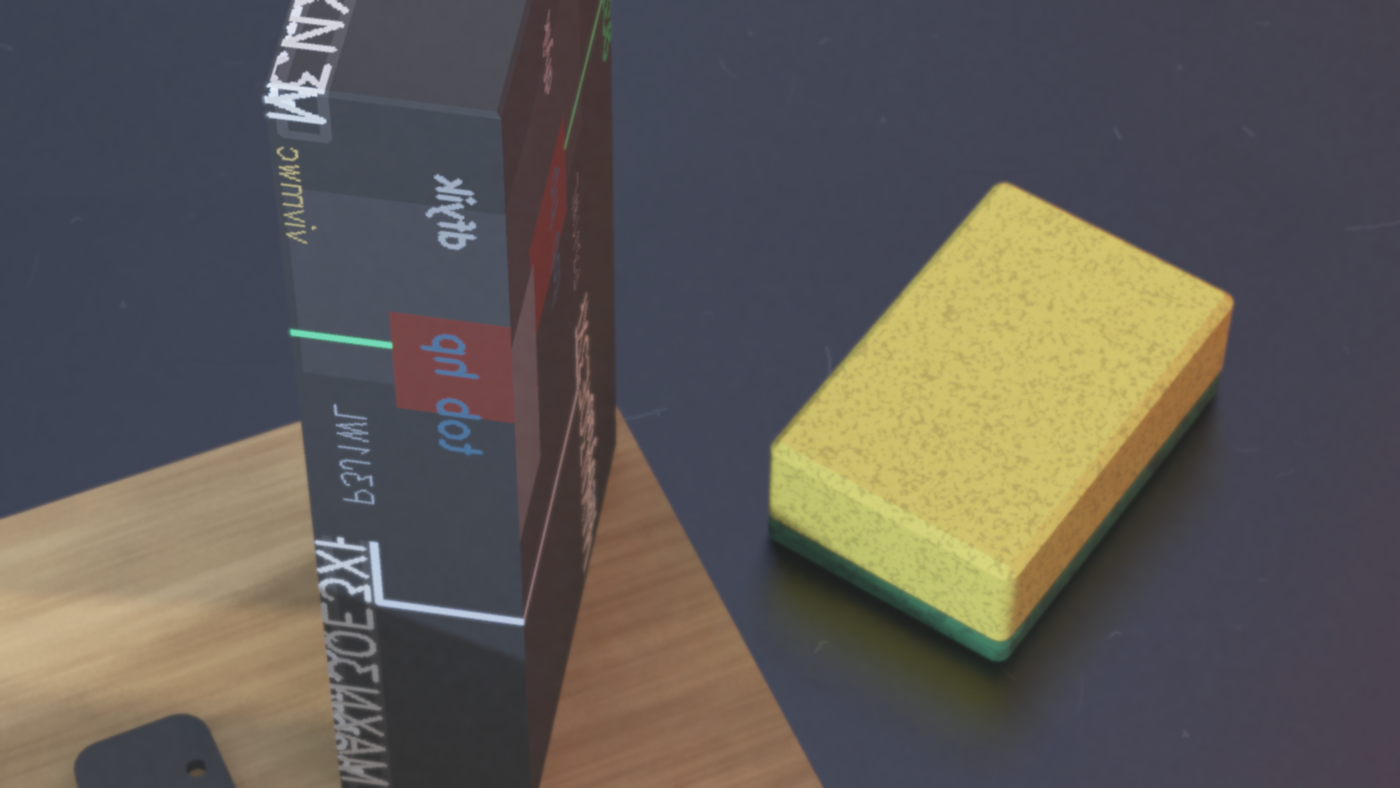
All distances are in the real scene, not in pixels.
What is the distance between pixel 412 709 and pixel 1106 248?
0.588ft

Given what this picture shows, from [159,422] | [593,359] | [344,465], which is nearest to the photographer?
[344,465]

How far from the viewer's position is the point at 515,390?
67.1cm

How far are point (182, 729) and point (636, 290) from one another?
14.4 centimetres

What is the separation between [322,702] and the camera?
788mm

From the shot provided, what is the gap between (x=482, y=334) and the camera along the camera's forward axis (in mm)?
658

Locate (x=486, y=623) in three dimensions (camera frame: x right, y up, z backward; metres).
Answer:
(-0.038, -0.041, -0.722)

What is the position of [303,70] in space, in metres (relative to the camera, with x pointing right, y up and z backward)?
(-0.061, 0.050, -0.622)

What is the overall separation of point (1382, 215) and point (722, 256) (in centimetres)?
14.3

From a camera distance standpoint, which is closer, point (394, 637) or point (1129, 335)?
point (394, 637)

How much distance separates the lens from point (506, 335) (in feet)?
2.157

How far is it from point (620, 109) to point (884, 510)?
145 mm

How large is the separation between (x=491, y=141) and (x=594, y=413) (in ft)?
0.552

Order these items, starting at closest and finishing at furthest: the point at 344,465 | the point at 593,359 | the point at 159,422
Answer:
the point at 344,465
the point at 593,359
the point at 159,422

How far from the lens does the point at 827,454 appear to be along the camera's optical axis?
2.591ft

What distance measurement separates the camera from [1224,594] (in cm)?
80.6

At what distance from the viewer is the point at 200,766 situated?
77.7cm

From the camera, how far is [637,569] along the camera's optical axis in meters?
0.809

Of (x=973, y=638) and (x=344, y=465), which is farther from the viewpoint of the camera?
(x=973, y=638)

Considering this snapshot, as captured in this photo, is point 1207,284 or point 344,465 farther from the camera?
point 1207,284

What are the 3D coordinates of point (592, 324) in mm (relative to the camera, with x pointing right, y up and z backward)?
(-20, 13, -762)

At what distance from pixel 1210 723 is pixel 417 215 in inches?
8.94

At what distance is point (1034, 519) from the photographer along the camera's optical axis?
0.780 meters
